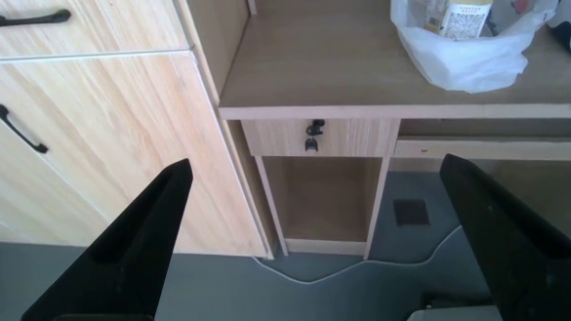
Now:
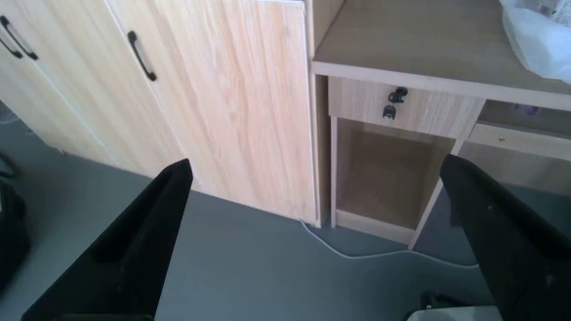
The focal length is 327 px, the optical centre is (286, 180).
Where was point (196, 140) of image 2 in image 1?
[116, 204]
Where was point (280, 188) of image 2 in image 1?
[221, 233]
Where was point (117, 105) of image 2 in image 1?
[10, 183]
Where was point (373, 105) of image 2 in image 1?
[293, 140]
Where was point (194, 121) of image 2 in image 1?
[107, 185]
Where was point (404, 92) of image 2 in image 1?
[321, 123]
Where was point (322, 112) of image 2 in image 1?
[244, 154]
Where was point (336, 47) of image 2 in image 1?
[241, 88]
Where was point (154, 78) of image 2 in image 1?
[45, 150]
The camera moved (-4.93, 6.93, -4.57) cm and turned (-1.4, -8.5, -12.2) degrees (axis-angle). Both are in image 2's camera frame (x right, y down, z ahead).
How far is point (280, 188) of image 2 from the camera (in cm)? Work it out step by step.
Match in image 1: (221, 233)
Lens distortion: small
With the camera's turn undone = (221, 233) rotated by (1.4, 8.5, 12.2) degrees = (262, 214)
Shift in y = 214 − 188 = 26 px
Pixels from centre = 214 − 180 = 34 px
Depth = (focal length × move down − pixels from centre × move ahead) / shift = (327 × 6.93 − 34 × (-4.57)) / 26 = (2266.11 − (-155.38)) / 26 = 2421.49 / 26 = 93.1 cm
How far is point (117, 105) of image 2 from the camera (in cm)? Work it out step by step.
Match in image 1: (10, 183)
Lens distortion: small
With the camera's turn undone = (10, 183) rotated by (1.4, 8.5, 12.2) degrees = (89, 127)
Shift in x = 89 − 117 = -28 px
Pixels from centre = 89 − 286 = -197 px
Depth = (focal length × move right − pixels from centre × move ahead) / shift = (327 × (-4.93) − (-197) × (-4.57)) / (-28) = (-1612.11 − 900.29) / (-28) = -2512.4 / (-28) = 89.7 cm
